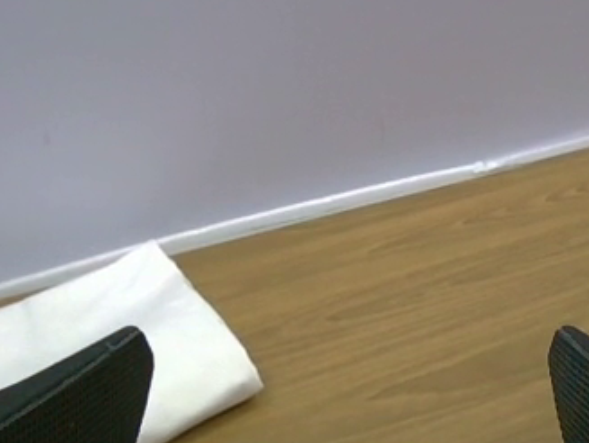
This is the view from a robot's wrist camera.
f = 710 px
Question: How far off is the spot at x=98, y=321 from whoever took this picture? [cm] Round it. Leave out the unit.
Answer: 60

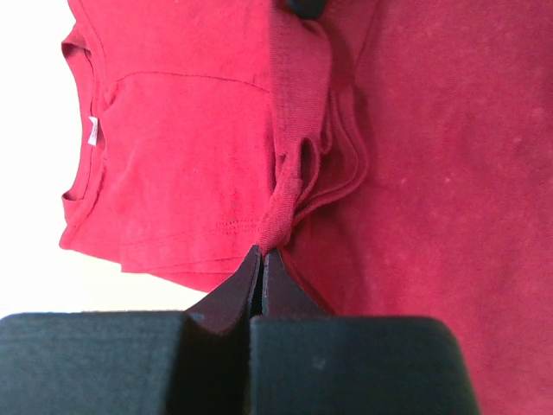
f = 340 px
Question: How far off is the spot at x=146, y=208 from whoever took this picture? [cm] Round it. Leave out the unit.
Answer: 30

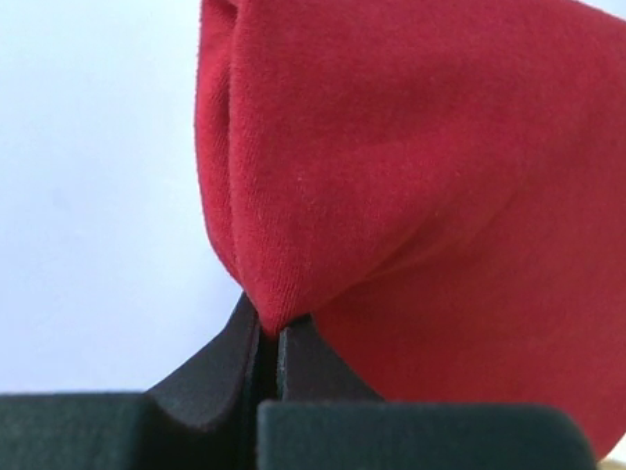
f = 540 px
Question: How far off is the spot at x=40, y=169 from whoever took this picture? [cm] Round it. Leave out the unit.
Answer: 36

